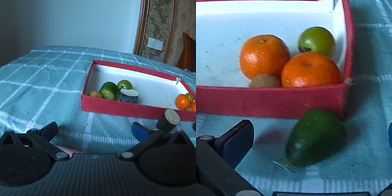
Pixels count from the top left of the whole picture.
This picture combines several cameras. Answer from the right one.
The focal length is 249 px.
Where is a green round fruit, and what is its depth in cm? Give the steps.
Location: (317, 41)
Edge pixels: (298, 37), (335, 43)
Size in pixels = √((335 - 298)² + (43 - 37)²) = 37 px
Actual size ≈ 3.3 cm
Distance = focal length × actual size / size in pixels = 249 × 3.3 / 37 = 22.2 cm
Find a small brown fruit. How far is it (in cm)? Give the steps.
Location: (265, 80)
Edge pixels: (250, 80), (279, 80)
Size in pixels = 279 - 250 = 29 px
Actual size ≈ 2.2 cm
Distance = focal length × actual size / size in pixels = 249 × 2.2 / 29 = 18.9 cm
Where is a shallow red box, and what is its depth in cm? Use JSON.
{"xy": [244, 100], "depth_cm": 16.3}
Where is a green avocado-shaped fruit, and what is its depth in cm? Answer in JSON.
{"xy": [316, 137], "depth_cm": 14.1}
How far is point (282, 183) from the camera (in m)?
0.14
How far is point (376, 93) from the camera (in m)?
0.21
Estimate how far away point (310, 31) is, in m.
0.22
